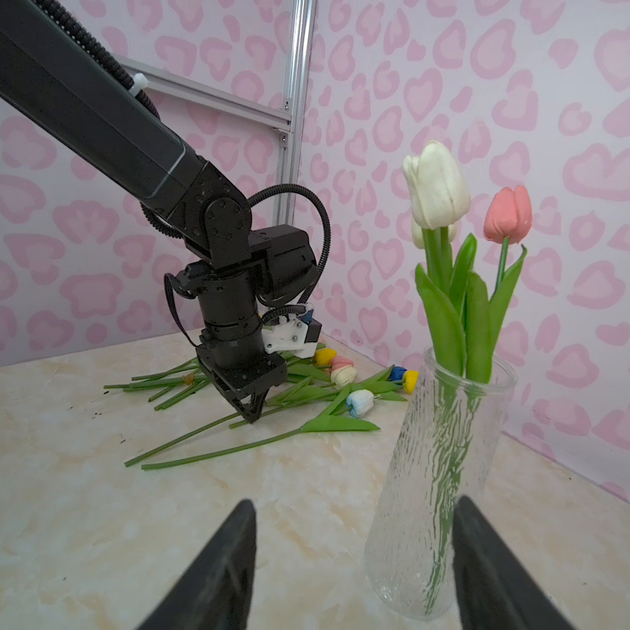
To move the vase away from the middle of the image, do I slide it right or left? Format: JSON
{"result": "right"}

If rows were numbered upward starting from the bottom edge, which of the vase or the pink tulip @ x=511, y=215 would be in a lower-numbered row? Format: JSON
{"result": "the vase"}

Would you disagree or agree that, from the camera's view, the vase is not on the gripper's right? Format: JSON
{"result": "disagree"}

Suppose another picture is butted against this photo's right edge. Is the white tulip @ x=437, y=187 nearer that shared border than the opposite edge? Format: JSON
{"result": "yes"}

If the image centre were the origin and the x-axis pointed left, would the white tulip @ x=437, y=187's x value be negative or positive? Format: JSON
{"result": "negative"}

